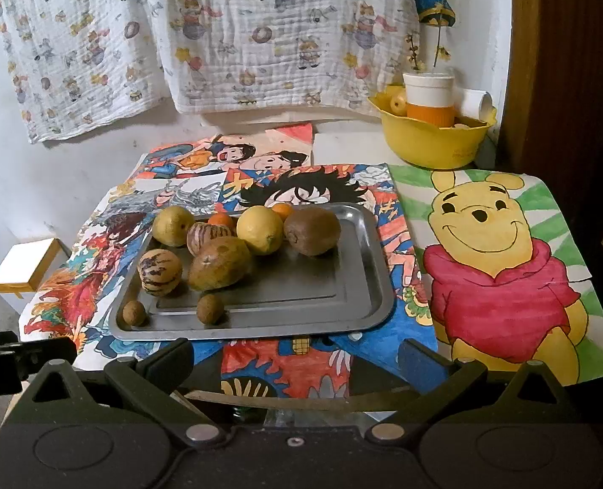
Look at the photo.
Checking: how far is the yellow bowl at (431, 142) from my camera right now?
42.2cm
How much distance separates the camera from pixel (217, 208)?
45.7cm
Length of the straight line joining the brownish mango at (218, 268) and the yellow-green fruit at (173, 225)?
10.8cm
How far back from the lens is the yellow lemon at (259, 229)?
34.4cm
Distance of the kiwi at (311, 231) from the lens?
33.6cm
